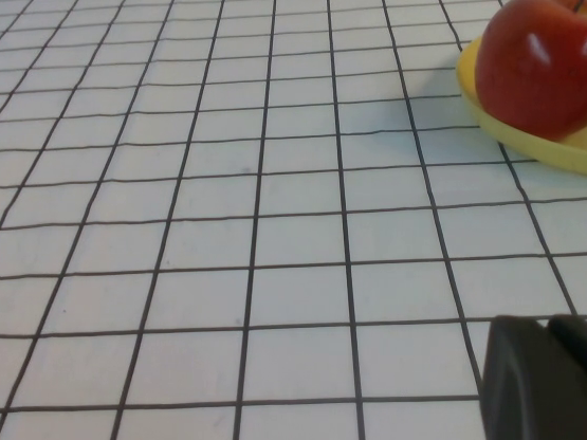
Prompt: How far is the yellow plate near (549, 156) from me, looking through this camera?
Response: 14.0 inches.

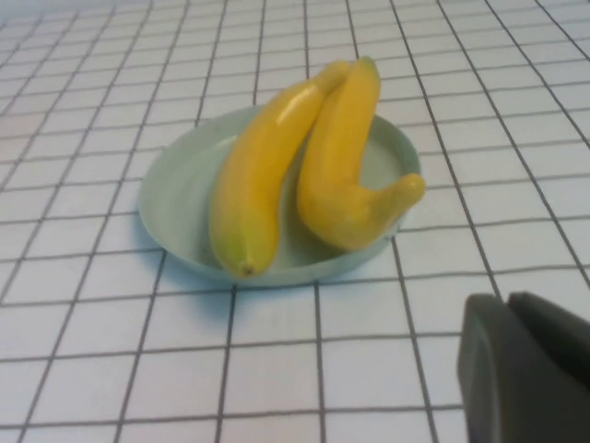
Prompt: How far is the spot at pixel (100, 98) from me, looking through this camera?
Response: 21.9 inches.

